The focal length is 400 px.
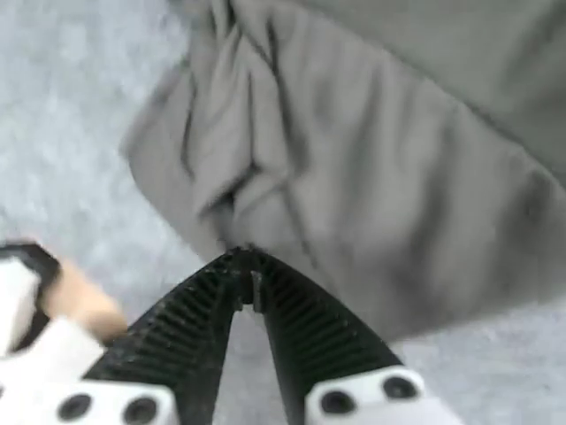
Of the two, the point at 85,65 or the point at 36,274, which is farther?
the point at 36,274

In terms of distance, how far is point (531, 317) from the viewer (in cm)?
15.4

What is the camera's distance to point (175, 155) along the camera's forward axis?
0.404ft

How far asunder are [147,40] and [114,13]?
10mm

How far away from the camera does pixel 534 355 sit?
163mm

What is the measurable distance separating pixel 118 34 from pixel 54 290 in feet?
0.312

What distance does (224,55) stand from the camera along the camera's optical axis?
11.0 centimetres

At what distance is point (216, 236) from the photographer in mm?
129

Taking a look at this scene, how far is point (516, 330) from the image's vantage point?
157 mm

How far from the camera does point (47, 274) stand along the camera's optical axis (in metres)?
0.141

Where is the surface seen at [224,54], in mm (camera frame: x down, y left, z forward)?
(-42, 15, 110)

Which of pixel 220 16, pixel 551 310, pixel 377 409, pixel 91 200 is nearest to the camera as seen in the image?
pixel 377 409

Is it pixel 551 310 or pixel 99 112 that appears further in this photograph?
pixel 551 310

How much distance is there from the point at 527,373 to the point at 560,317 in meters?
0.030

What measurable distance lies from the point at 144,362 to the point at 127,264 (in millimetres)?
63

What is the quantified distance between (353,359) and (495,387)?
0.122m

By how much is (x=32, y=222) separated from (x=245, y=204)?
0.238ft

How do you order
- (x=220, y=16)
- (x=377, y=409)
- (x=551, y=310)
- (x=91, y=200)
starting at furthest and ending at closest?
(x=551, y=310), (x=91, y=200), (x=220, y=16), (x=377, y=409)

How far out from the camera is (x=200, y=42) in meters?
0.110

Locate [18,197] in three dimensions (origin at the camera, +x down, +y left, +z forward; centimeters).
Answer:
(-0.3, 8.4, 13.0)

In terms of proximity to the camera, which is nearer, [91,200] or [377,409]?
[377,409]

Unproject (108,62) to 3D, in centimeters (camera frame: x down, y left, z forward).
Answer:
(-4.0, 4.7, 11.2)

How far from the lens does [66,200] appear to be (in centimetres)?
13.1
